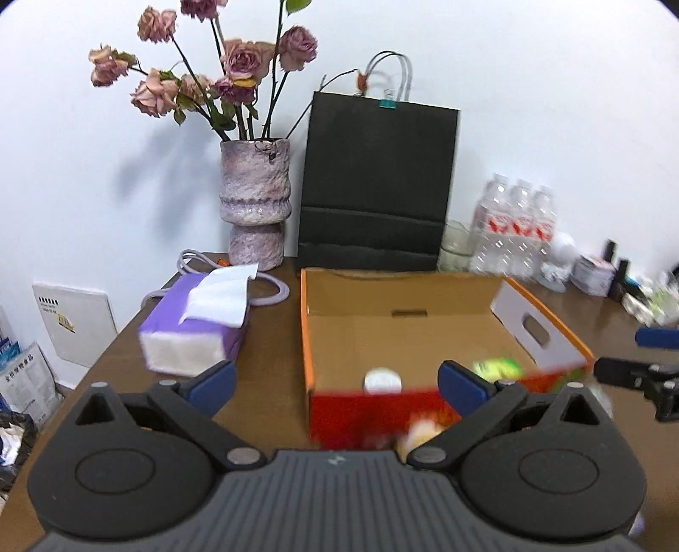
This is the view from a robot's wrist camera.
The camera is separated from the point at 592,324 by 48.8 centimeters.
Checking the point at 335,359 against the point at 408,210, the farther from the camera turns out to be the point at 408,210.
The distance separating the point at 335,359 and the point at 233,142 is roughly 37.5 centimeters.
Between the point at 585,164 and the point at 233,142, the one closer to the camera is the point at 233,142.
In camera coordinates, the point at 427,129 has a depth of 46.5 centimeters.
